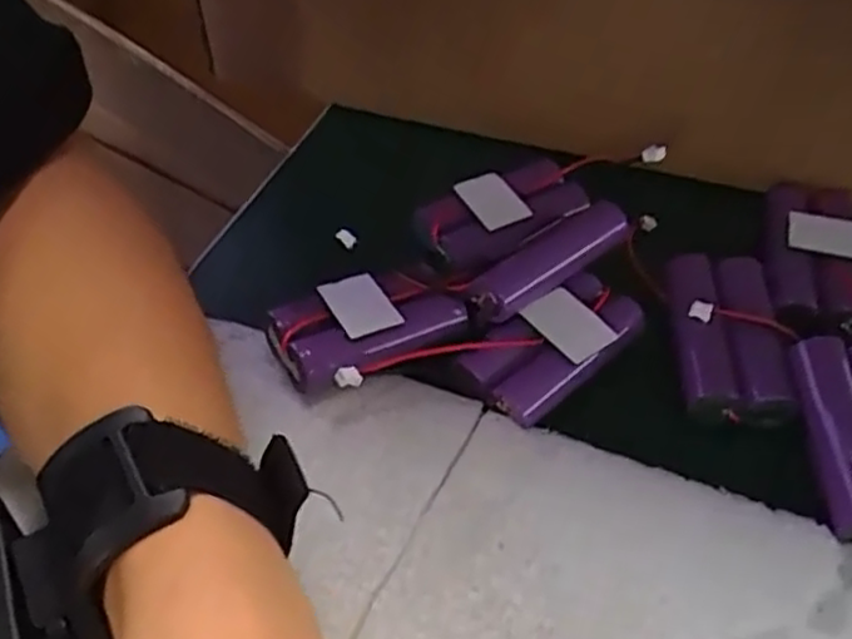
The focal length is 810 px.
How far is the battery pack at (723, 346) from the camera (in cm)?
29.3
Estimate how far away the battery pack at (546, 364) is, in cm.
29.0
